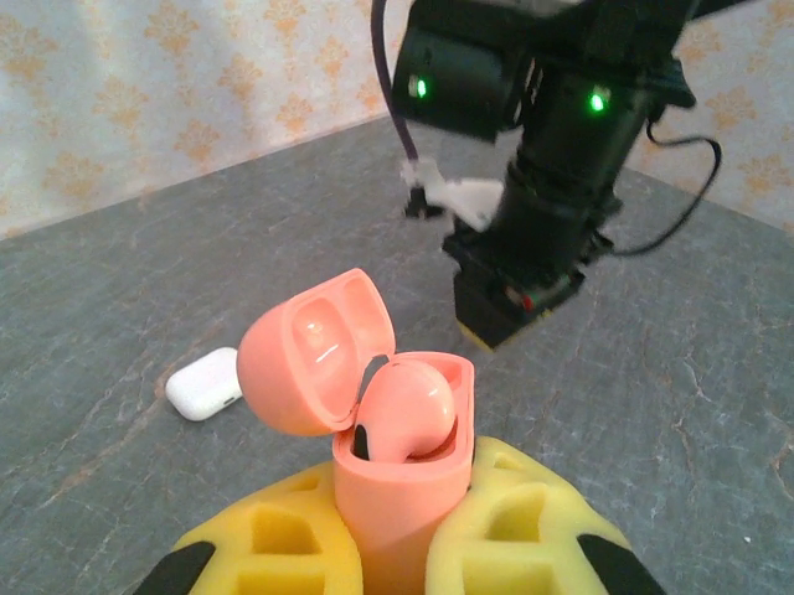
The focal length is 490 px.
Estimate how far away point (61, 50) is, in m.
0.456
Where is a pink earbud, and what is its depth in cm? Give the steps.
Pixel: (406, 409)
Endpoints: (359, 408), (454, 415)
Size in pixels = √((454 − 359)² + (415 − 408)²) = 95 px
Real size ≈ 1.4 cm
Depth = focal length × real size ÷ size in pixels = 490 × 1.4 ÷ 95 = 7.2 cm
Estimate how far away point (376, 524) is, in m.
0.066
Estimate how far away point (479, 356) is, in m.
0.405
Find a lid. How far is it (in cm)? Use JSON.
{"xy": [345, 321], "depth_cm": 9.3}
